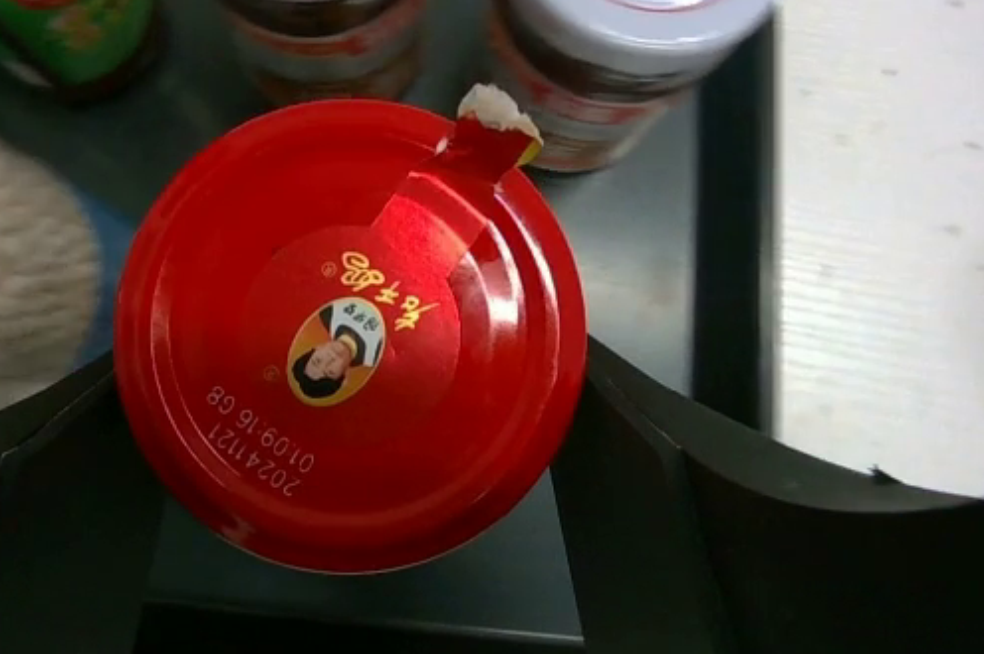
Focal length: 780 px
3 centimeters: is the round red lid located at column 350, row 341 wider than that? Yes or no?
Yes
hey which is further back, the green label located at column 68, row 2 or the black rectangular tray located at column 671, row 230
black rectangular tray
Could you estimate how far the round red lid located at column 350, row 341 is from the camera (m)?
0.105
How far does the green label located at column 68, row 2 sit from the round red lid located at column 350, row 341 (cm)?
14.5
